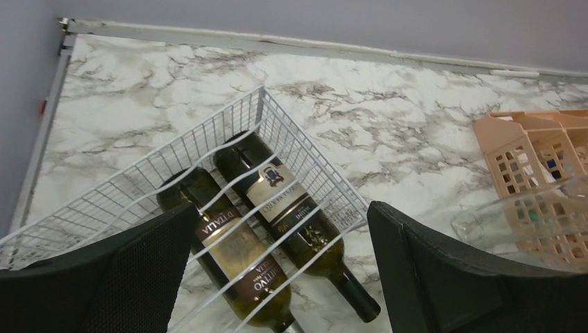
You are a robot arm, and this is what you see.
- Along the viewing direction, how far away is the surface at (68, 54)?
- Around 48.9 centimetres.
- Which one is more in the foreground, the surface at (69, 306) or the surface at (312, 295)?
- That would be the surface at (69, 306).
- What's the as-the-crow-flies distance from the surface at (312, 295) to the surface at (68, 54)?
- Somewhere around 54.4 centimetres.
